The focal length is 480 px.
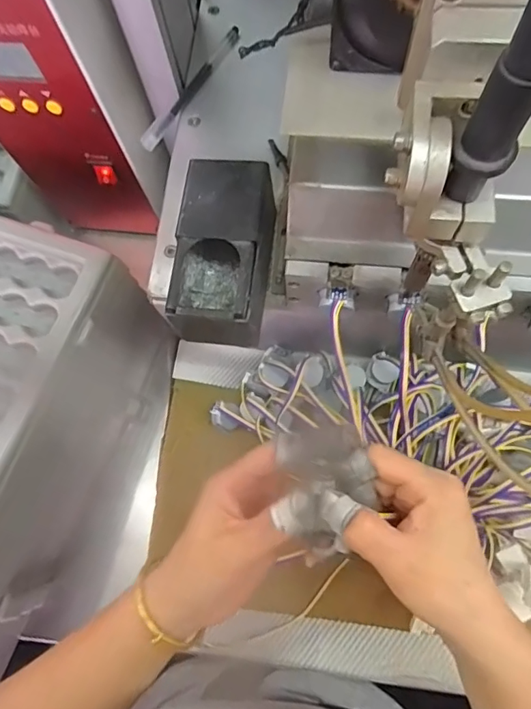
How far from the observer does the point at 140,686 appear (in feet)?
0.909

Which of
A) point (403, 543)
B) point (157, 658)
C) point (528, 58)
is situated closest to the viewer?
point (528, 58)

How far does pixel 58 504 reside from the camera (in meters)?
0.437

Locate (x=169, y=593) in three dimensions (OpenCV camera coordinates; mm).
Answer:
(-53, 133, 268)

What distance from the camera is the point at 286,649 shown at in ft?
1.303

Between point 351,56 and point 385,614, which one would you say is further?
point 385,614

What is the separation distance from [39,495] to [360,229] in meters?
0.330

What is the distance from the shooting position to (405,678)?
39.3cm

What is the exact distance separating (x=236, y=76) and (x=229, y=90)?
14 millimetres

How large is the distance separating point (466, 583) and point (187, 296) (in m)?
0.239

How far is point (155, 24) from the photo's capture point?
35.4 cm

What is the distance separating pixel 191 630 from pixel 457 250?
246mm

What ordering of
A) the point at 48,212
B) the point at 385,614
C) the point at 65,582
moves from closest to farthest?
1. the point at 385,614
2. the point at 65,582
3. the point at 48,212

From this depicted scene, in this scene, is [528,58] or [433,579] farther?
[433,579]

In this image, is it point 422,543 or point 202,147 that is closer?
point 422,543

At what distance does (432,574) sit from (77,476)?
338 mm

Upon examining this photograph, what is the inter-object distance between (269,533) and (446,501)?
0.311ft

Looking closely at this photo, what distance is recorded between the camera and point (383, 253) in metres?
0.297

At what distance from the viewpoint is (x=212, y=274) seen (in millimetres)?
360

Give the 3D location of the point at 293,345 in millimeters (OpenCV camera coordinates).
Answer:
(27, -9, 450)

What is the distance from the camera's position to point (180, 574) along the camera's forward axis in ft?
0.872

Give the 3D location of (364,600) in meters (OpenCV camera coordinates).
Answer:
(0.083, 0.206, 0.403)

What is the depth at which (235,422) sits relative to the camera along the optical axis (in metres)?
0.434
